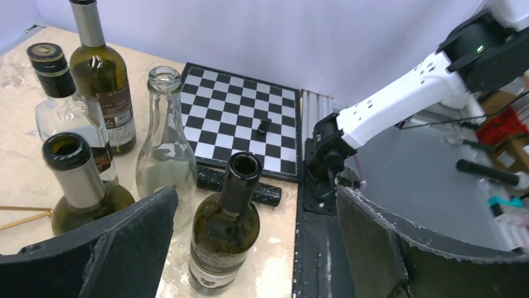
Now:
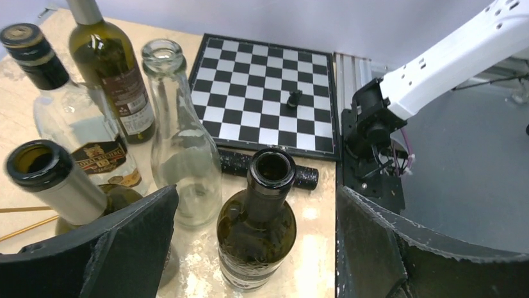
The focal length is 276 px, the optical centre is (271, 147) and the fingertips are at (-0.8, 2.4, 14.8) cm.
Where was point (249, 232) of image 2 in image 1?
[221, 223]
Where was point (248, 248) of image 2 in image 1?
[219, 237]
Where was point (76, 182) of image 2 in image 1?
[88, 170]
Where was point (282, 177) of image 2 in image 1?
[252, 172]
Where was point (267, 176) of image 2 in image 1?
[241, 171]
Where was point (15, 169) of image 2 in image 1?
[49, 150]
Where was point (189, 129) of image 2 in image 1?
[175, 142]
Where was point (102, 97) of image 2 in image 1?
[98, 108]
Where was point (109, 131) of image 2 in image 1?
[100, 138]
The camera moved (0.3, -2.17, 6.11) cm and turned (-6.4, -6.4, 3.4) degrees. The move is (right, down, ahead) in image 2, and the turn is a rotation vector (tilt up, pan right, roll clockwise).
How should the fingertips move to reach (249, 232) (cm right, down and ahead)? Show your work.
Same point in image 1: (221, 223)
Lens distortion: small
Corrected for the turn = (221, 223) rotated by (6.4, 6.4, -3.4) degrees = (257, 192)
Disparity in y = 192 - 232 = -40 px
Pixels from centre = 192 - 147 = 45 px
Depth = (focal length * move down - pixels from centre * move ahead) / disparity = (276 * (-2.17) - 45 * 6.11) / (-40) = (-598.92 - 274.95) / (-40) = -873.87 / (-40) = 21.8 cm
Right of the camera = (x - centre x) * depth / focal length = (249 - 271) * 21.8 / 276 = -1.7 cm
Down from the camera = (y - centre y) * depth / focal length = (232 - 147) * 21.8 / 276 = 6.7 cm
From the fingertips = (right, down, depth) - fingertips = (-1.7, 6.7, 21.8) - (-0.8, 2.4, 14.8) = (-0.9, 4.3, 7.0) cm
Between the fingers? no
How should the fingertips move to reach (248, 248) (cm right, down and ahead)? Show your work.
Same point in image 1: (219, 237)
Lens distortion: small
Corrected for the turn = (219, 237) rotated by (6.4, 6.4, -3.4) degrees = (256, 205)
Disparity in y = 205 - 248 = -43 px
Pixels from centre = 205 - 147 = 58 px
Depth = (focal length * move down - pixels from centre * move ahead) / disparity = (276 * (-2.17) - 58 * 6.11) / (-43) = (-598.92 - 354.38) / (-43) = -953.3 / (-43) = 22.2 cm
Right of the camera = (x - centre x) * depth / focal length = (248 - 271) * 22.2 / 276 = -1.8 cm
Down from the camera = (y - centre y) * depth / focal length = (248 - 147) * 22.2 / 276 = 8.1 cm
From the fingertips = (right, down, depth) - fingertips = (-1.8, 8.1, 22.2) - (-0.8, 2.4, 14.8) = (-1.0, 5.7, 7.4) cm
Between the fingers? no
